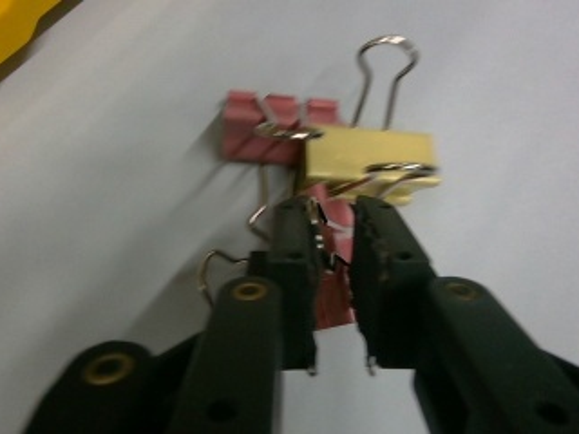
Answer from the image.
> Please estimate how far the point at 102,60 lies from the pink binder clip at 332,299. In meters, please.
~0.125m
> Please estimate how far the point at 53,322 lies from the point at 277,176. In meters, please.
~0.087m
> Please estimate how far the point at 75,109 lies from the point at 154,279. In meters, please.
~0.070m
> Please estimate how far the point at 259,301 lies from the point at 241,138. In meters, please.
~0.076m
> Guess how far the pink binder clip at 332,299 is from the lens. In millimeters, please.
103mm.
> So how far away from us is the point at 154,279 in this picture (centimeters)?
13.0cm, roughly.
